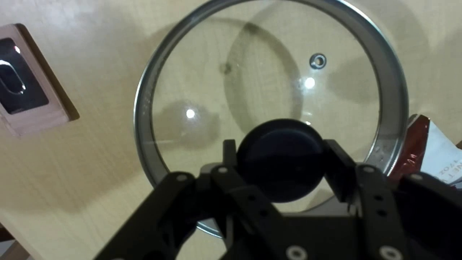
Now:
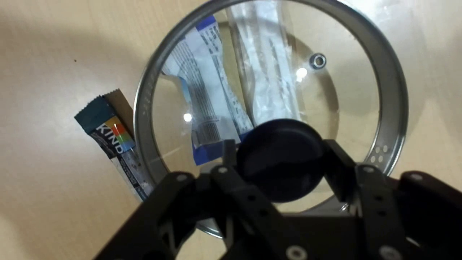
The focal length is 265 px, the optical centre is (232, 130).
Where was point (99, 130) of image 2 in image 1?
out of view
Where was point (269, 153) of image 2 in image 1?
moved
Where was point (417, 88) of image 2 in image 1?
out of view
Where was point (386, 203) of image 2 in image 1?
on the gripper
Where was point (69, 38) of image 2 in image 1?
out of view
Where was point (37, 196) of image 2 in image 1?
out of view
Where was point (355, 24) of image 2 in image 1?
moved
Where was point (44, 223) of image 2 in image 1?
out of view
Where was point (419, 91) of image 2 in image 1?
out of view
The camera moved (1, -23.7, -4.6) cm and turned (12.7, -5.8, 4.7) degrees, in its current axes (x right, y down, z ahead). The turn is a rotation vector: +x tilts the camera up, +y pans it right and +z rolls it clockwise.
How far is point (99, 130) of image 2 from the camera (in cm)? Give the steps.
In image 1: out of view, so can't triangulate
Depth: about 26.9 cm
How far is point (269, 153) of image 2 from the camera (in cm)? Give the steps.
In image 1: it moved, so can't triangulate
Depth: about 14.9 cm
